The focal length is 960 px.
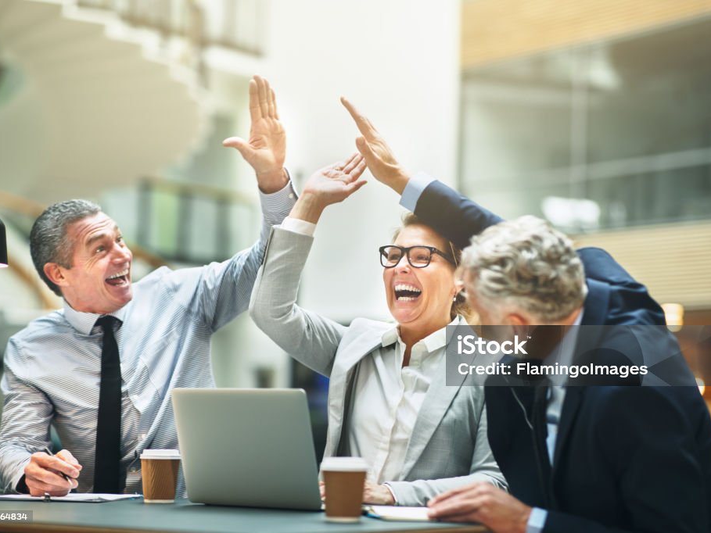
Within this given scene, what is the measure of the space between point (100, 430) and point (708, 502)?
1680 mm

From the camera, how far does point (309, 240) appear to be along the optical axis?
2609 millimetres

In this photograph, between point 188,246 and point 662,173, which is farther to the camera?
point 188,246

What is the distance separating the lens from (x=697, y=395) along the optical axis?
2.00 m

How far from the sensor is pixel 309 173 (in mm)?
11055

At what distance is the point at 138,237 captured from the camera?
1446cm

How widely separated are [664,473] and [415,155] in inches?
351

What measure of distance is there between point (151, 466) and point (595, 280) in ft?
3.82

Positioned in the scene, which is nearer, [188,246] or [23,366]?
[23,366]

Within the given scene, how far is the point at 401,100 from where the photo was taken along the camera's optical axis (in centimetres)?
1037

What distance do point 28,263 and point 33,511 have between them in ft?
30.3

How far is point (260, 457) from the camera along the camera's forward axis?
2163 millimetres

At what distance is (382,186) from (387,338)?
23.8 ft

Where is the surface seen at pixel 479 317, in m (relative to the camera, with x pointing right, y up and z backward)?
(0.28, -0.11, -2.13)

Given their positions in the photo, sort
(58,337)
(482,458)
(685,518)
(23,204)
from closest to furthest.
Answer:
(685,518) → (482,458) → (58,337) → (23,204)

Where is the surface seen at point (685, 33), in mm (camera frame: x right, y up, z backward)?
(3229, 2277, -9327)

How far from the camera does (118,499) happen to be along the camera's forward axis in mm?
2457

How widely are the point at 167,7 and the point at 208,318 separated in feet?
21.1

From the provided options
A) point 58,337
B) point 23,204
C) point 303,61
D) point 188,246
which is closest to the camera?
point 58,337

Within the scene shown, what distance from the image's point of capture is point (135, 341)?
294 centimetres

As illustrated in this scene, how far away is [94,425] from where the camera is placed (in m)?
2.82

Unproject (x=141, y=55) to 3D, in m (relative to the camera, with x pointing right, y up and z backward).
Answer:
(-1.87, 1.84, -8.37)

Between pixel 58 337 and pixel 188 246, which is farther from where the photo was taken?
pixel 188 246
